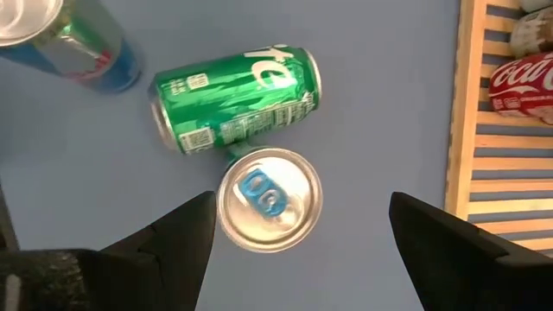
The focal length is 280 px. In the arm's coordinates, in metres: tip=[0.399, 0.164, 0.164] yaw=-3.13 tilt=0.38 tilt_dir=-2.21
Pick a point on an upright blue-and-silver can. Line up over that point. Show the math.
Upright blue-and-silver can: at (269, 199)
Spot straight below the gripper: (291, 195)
Gap right in the image ≈ -0.011 m
Gap up in the image ≈ -0.001 m
Image right, in the arm's axes = (cos(yaw), sin(yaw)) = (cos(-3.13), sin(-3.13)) = (-1.000, -0.012)
Image up, in the arm's axes = (-sin(yaw), cos(yaw)) = (0.012, -1.000)
Move = gap right × image right + gap up × image up = -0.011 × (-1.000, -0.012) + (-0.001) × (0.012, -1.000) = (0.011, 0.001) m
New position = tip + move = (0.399, 0.164) + (0.011, 0.001) = (0.410, 0.165) m
Length of the move = √(0.011² + 0.001²) = 0.011 m
Lined up before moving (within 0.02 m)? 0.011 < 0.02, so yes
